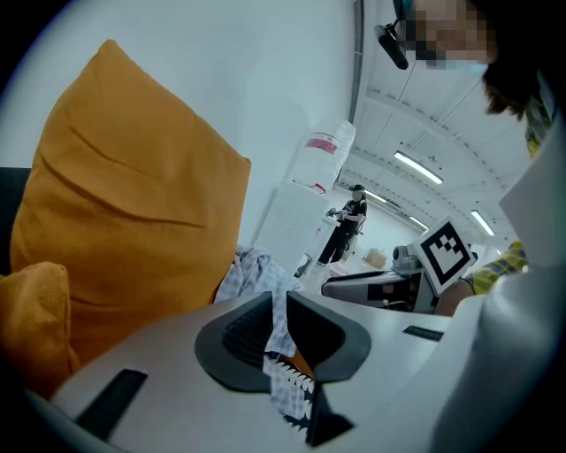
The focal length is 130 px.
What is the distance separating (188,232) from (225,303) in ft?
0.38

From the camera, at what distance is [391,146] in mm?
2133

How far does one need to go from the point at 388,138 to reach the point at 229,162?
3370 mm

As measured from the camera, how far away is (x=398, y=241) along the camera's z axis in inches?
166.11

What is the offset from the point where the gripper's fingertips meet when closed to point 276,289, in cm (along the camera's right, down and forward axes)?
(-1.2, 6.7, 13.1)

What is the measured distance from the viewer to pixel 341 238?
2.05 metres

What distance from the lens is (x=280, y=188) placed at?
69.1 centimetres

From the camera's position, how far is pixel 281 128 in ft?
1.69

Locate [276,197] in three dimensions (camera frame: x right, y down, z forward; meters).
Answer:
(-0.012, -0.153, 0.698)

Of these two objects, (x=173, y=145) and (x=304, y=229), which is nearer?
(x=173, y=145)

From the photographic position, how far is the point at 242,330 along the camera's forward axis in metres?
0.07

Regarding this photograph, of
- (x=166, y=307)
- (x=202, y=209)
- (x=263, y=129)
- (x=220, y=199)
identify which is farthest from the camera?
(x=263, y=129)

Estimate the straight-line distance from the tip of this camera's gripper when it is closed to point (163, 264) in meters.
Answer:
0.14

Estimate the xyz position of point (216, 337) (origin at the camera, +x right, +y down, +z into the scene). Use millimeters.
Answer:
(-30, 53, 50)

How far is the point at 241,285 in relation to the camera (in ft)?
0.73

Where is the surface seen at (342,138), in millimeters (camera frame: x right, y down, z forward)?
(360, -495, 629)

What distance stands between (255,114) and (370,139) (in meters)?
3.33

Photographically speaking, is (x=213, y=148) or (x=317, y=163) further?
(x=317, y=163)

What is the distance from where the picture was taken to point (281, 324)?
0.21 meters

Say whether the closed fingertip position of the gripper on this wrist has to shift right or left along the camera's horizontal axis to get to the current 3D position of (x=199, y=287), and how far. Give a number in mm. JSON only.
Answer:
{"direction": "left", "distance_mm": 124}

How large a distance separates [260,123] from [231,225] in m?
0.39

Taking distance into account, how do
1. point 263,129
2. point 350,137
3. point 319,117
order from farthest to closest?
point 319,117 → point 350,137 → point 263,129

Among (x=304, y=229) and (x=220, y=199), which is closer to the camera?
(x=220, y=199)

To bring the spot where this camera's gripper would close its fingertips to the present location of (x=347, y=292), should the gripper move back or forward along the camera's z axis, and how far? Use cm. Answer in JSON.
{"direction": "forward", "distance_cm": 3.8}

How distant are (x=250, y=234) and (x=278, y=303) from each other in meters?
0.52

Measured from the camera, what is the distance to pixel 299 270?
1.62 metres

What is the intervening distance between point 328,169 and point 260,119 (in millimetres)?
445
